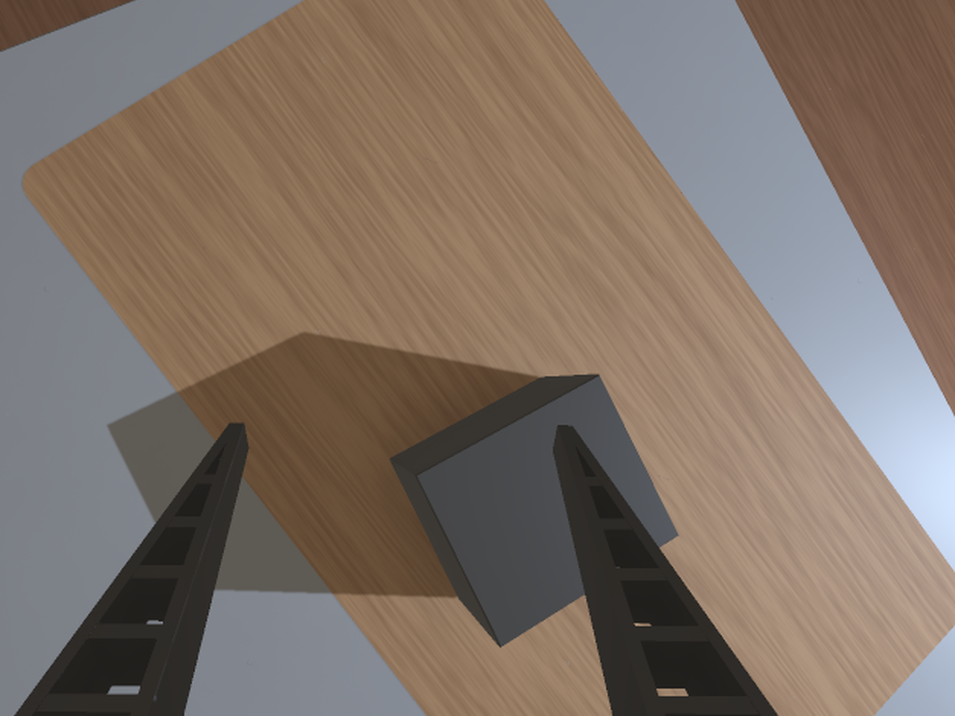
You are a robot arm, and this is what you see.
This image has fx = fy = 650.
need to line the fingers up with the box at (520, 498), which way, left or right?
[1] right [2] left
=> 1
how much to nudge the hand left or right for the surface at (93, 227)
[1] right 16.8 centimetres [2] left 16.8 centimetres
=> 2
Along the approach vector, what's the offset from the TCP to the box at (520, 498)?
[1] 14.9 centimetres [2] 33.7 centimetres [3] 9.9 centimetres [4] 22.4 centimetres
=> 3
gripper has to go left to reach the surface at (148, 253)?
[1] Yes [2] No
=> 1
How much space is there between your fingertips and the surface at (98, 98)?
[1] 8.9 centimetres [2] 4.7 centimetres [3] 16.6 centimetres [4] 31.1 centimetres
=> 4
